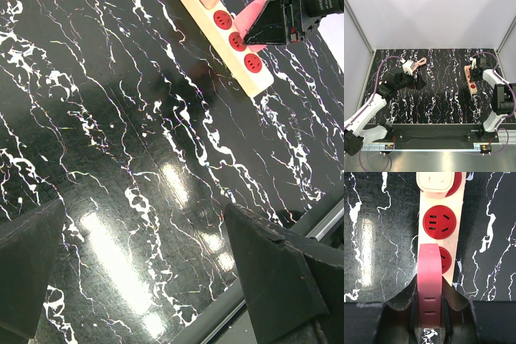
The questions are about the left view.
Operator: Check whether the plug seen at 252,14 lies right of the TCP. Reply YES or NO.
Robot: YES.
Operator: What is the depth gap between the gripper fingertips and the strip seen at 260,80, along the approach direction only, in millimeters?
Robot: 350mm.
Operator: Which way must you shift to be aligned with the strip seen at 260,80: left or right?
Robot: Right.
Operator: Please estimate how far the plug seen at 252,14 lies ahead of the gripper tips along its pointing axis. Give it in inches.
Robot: 14.5in.
